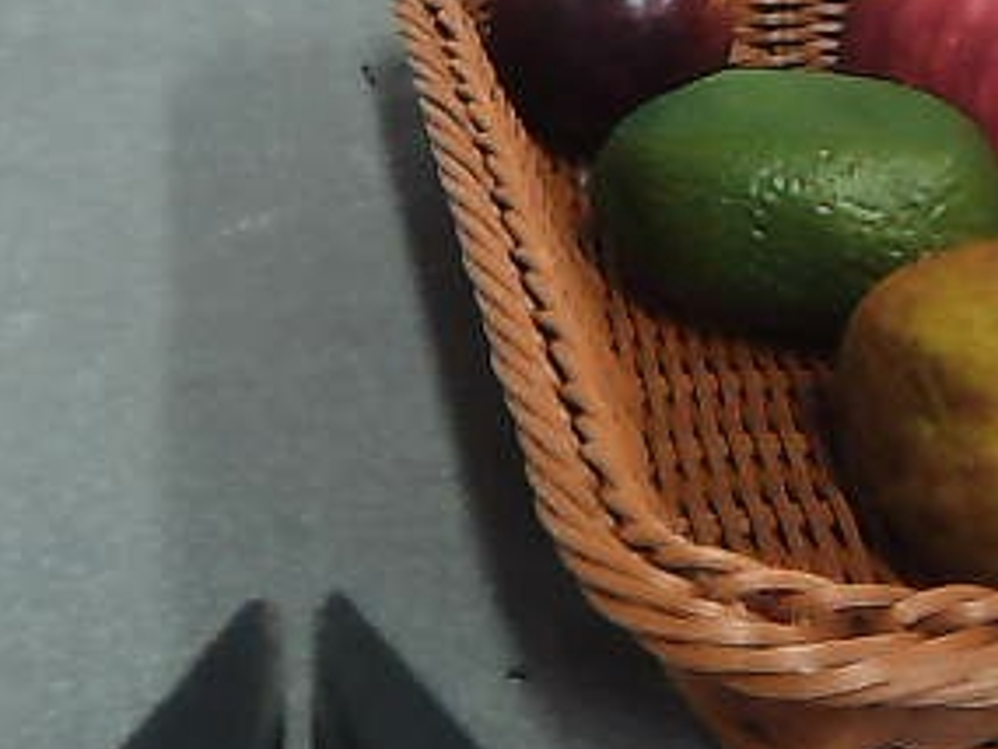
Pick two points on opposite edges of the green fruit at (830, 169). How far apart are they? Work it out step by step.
Real size ≈ 7.1 cm
Endpoints: (631, 279), (947, 106)
Apparent size = √((947 - 631)² + (279 - 106)²) = 360 px
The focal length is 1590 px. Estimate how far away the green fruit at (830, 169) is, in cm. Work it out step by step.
Distance = focal length · real size / apparent size = 1590 · 7.1 / 360 = 31.4 cm
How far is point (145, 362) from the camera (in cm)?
35.6
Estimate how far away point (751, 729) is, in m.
0.237
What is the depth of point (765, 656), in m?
0.205
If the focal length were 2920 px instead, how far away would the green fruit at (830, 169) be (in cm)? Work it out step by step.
Distance = focal length · real size / apparent size = 2920 · 7.1 / 360 = 57.6 cm
